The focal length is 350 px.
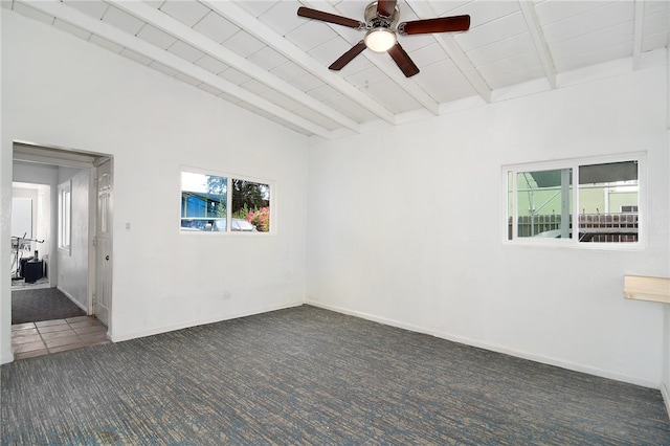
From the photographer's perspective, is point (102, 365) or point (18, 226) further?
point (18, 226)

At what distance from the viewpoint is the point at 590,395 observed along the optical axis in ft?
9.80

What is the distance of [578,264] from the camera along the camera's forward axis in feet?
11.5

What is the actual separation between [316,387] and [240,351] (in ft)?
4.05

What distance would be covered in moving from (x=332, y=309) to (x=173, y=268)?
2579mm

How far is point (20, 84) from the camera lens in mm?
3531

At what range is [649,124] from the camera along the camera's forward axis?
10.4ft

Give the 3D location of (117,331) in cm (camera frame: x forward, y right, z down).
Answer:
(414, -259, 129)

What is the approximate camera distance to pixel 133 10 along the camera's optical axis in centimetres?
320

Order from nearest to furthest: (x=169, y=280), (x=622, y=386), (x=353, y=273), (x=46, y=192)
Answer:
(x=622, y=386) → (x=169, y=280) → (x=353, y=273) → (x=46, y=192)

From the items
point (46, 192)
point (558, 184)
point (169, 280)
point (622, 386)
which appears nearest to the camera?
point (622, 386)

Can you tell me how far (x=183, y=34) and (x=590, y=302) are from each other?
15.9 feet

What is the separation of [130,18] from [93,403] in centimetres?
355

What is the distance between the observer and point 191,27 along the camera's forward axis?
3.55 m

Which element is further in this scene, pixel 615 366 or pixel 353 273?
pixel 353 273

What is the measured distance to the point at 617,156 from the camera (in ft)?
11.1

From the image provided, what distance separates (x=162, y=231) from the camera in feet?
14.9

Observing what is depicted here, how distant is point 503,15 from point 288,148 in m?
3.90

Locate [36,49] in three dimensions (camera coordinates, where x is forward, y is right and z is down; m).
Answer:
(3.63, -3.12, -1.81)

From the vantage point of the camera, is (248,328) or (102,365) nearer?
(102,365)

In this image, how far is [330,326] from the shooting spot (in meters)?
4.96

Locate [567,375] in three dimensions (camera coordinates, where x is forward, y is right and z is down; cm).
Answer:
(338, 227, 148)

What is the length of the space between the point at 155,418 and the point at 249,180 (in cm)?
369
